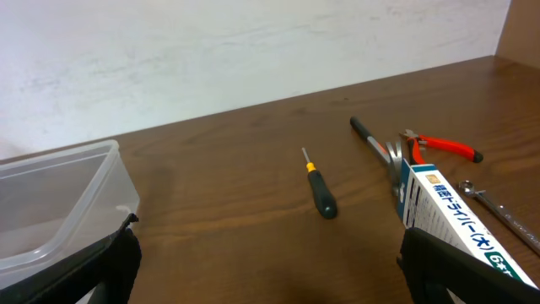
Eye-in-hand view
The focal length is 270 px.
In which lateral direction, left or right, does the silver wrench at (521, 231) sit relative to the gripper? right
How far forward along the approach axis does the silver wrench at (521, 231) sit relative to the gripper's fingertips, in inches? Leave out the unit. 5.0
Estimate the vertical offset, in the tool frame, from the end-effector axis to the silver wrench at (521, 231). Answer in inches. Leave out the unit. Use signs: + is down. 4.0
